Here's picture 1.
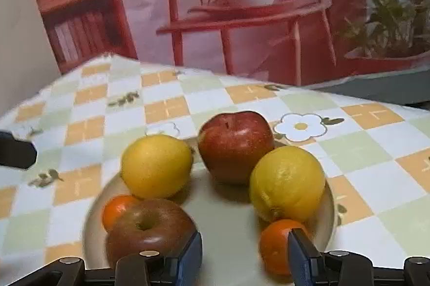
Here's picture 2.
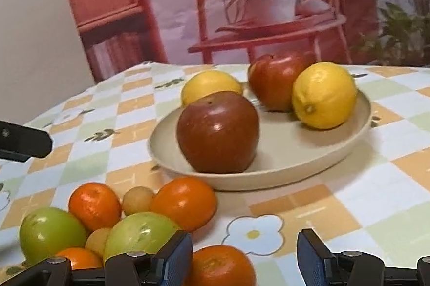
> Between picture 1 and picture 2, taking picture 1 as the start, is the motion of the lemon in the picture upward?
yes
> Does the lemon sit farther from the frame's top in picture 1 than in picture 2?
yes
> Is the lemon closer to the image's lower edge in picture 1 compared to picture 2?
yes
